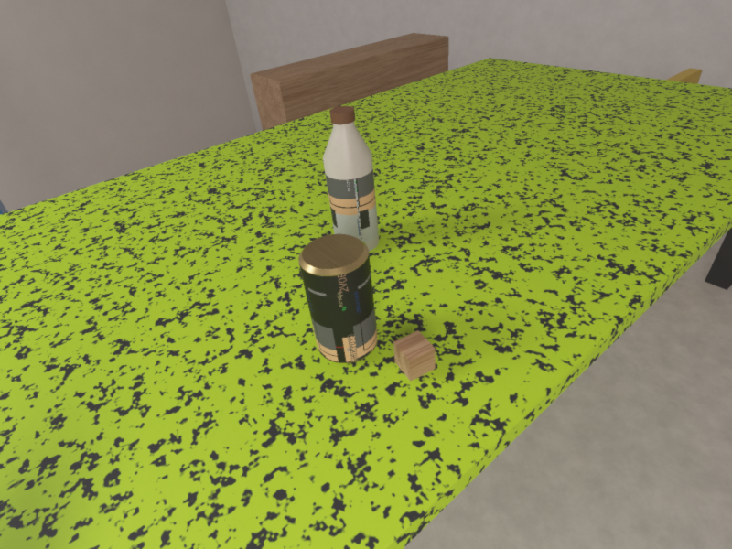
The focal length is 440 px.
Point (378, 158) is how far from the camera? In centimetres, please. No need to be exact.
It's roughly 88 cm from the lens.
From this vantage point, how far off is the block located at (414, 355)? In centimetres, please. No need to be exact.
I'd estimate 42 cm.
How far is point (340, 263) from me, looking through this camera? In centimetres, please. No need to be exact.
It's roughly 39 cm from the lens.
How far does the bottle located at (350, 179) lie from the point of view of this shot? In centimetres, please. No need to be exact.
It's roughly 55 cm from the lens.
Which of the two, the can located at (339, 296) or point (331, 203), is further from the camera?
Point (331, 203) is more distant.
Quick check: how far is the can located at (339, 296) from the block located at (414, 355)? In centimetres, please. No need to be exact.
About 9 cm, straight-line.
